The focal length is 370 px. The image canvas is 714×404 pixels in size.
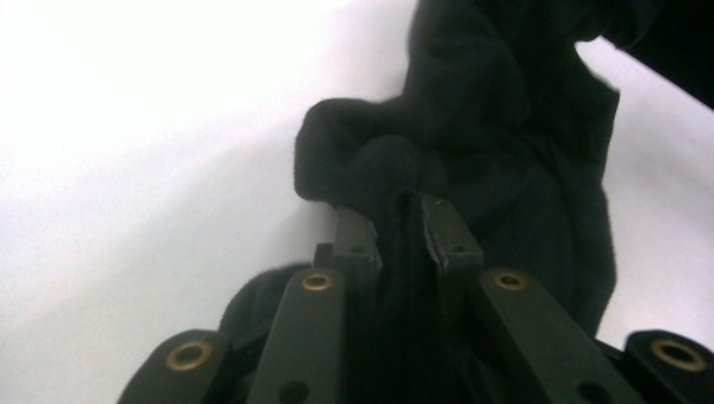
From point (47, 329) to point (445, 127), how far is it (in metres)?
0.19

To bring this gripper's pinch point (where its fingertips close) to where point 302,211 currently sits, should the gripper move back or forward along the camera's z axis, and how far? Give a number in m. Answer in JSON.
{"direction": "forward", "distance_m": 0.099}

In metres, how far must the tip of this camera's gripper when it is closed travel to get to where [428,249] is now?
0.03

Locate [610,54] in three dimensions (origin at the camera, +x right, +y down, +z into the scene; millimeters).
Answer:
(308, -180, 441)

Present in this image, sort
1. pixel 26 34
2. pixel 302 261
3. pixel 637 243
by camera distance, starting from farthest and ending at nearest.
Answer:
pixel 637 243
pixel 26 34
pixel 302 261

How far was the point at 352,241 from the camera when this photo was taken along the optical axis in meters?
0.09

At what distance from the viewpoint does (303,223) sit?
8.20 inches

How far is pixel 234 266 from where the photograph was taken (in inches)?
7.28

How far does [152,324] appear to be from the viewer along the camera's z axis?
0.16 meters

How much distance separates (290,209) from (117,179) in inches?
3.65

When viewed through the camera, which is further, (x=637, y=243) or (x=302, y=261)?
(x=637, y=243)

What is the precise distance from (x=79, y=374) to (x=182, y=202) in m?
0.09

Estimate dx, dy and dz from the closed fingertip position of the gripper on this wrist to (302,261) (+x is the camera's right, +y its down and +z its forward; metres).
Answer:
(-0.039, 0.024, 0.082)

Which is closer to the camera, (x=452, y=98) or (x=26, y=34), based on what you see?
(x=452, y=98)

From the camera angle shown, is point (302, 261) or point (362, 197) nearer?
point (362, 197)

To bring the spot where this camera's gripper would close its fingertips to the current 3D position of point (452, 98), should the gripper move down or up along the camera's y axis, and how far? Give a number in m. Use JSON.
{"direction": "up", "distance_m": 0.055}

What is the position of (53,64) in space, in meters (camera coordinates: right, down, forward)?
(-0.186, -0.084, 0.221)

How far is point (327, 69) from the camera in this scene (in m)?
0.28

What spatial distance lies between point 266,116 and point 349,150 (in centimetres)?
11.4

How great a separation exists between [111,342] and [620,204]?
35.1 cm

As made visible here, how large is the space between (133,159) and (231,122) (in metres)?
0.06

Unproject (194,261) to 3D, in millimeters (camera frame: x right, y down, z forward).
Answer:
(-81, 30, 181)

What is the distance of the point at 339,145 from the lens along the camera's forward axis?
0.15 metres

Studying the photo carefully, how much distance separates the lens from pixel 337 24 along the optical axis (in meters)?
0.32

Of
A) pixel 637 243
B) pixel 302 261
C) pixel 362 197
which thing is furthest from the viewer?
pixel 637 243

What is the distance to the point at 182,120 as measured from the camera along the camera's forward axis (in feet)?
0.74

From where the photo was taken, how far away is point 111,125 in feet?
0.69
